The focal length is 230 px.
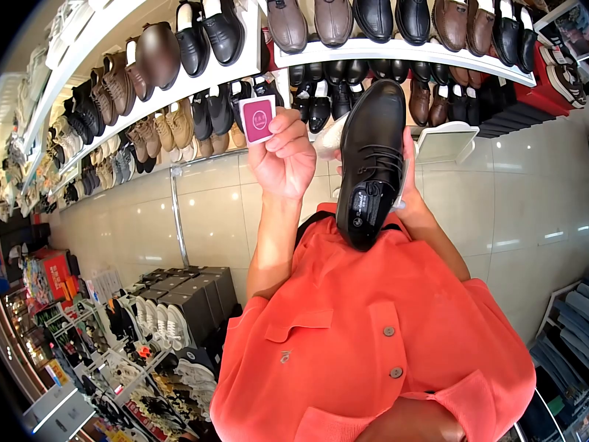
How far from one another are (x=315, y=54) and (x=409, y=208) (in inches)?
18.24

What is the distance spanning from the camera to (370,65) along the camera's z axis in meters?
0.81

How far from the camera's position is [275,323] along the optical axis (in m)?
0.28

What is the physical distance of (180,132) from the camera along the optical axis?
957 mm

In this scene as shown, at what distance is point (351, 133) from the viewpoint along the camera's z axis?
336 millimetres

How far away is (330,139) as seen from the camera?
359mm

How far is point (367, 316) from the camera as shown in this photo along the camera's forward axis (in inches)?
8.85

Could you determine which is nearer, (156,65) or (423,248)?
(423,248)

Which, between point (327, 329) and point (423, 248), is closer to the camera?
point (327, 329)

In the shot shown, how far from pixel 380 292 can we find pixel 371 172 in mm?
156

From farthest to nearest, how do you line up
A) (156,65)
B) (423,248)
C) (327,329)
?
(156,65) → (423,248) → (327,329)

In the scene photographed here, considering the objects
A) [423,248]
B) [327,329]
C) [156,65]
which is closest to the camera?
[327,329]

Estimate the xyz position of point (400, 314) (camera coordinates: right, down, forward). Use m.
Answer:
(0.117, 0.105, 0.216)

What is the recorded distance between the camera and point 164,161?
4.600 ft

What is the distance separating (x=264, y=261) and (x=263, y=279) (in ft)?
0.11

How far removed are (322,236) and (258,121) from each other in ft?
0.84

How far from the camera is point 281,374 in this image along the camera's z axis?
7.75 inches

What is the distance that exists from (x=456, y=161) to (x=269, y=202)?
1.45 meters

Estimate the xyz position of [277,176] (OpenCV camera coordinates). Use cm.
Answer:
(-2.2, -5.4, 27.1)

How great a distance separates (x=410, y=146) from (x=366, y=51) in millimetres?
381

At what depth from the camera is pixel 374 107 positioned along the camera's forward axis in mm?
310

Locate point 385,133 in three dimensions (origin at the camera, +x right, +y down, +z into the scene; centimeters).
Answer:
(13.8, -13.5, 30.9)

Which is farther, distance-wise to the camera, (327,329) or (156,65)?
(156,65)
